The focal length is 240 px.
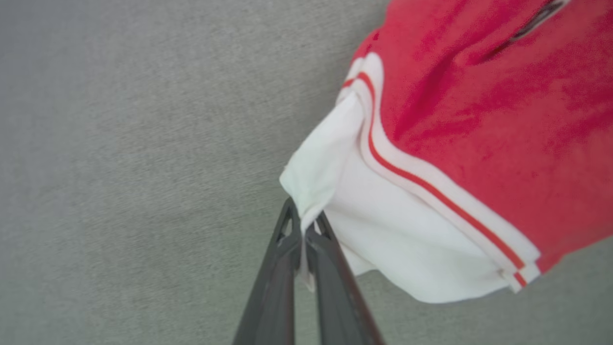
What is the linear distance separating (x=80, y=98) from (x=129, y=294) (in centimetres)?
15.1

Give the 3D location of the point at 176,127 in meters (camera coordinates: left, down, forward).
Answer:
(0.086, -0.030, 0.157)

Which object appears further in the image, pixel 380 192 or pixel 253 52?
pixel 253 52

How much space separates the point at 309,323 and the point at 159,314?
9.5 cm

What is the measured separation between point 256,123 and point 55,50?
0.206 m

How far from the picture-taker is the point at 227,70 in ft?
0.513

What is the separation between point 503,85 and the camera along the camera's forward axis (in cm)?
11.9

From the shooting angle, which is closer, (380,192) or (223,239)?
(380,192)

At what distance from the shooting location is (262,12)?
15.9cm

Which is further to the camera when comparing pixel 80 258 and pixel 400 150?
pixel 80 258

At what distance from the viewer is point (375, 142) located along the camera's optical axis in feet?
0.397

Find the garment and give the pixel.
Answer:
[482,119]

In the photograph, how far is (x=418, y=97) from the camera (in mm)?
122

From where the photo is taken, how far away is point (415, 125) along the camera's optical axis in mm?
124

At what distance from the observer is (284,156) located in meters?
0.144

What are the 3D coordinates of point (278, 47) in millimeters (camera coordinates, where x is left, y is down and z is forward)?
(18, -80, 153)

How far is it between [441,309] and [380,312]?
3.4 centimetres

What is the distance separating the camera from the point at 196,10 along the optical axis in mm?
168
